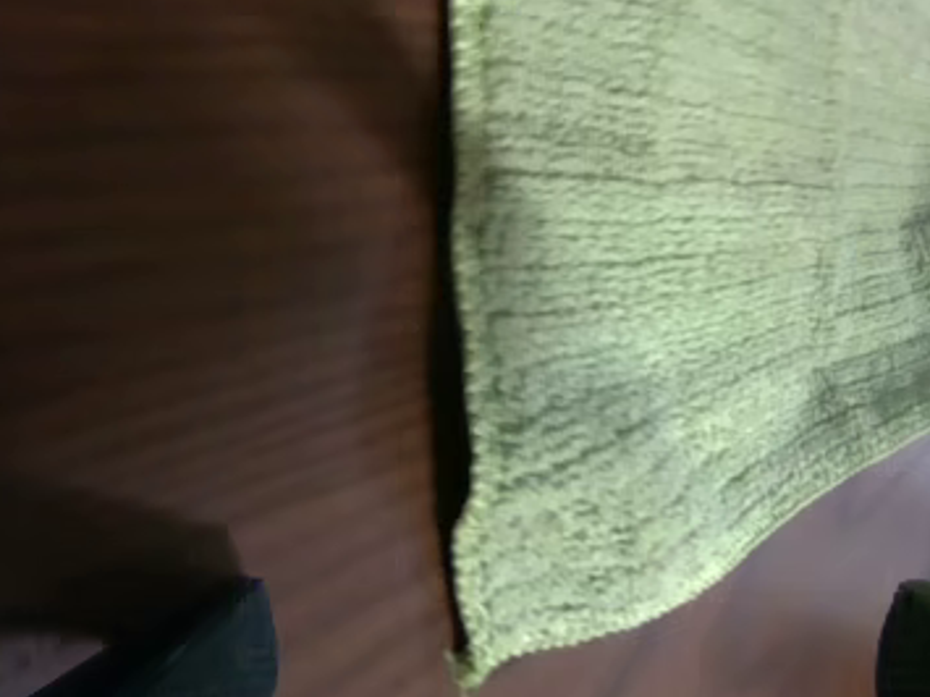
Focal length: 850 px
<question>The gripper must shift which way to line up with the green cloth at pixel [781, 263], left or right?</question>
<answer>To center on the green cloth, the arm must translate right.</answer>
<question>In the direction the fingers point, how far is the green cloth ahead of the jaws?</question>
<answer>Ignoring sideways offset, the green cloth is ahead of the fingertips along the approach axis by 12.8 cm.</answer>
